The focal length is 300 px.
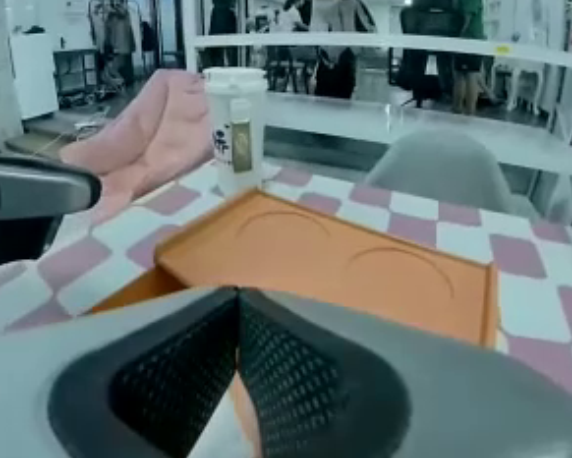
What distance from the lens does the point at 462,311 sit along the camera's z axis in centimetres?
20.2

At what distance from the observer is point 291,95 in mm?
1774

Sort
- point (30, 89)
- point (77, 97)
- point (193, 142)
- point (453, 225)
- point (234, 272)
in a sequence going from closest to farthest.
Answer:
point (234, 272) < point (453, 225) < point (193, 142) < point (30, 89) < point (77, 97)

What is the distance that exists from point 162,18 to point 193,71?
15.675 feet

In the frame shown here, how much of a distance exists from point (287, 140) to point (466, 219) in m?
1.771

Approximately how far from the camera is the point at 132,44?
3.816m

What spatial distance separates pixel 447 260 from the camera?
0.245 metres

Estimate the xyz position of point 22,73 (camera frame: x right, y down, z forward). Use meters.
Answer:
(-3.035, -1.605, 2.292)

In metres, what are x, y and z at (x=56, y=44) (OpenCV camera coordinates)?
(-3.165, -2.369, 2.792)

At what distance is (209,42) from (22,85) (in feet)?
9.862

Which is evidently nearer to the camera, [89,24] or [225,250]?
[225,250]

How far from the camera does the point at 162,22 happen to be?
4415 millimetres

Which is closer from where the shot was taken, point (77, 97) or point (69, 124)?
point (69, 124)

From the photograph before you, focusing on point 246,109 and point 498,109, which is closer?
point 246,109

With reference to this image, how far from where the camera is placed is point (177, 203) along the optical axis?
1.437 feet

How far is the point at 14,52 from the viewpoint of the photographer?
6.853 ft

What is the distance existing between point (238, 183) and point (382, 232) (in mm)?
227

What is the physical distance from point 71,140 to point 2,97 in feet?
3.890

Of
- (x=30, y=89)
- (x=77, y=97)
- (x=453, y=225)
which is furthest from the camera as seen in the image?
(x=77, y=97)

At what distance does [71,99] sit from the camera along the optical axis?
9.978 ft

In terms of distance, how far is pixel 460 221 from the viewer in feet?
1.372

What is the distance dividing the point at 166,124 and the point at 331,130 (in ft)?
2.641

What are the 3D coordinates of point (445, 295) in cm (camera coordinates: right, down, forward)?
(11.6, 5.3, 21.6)
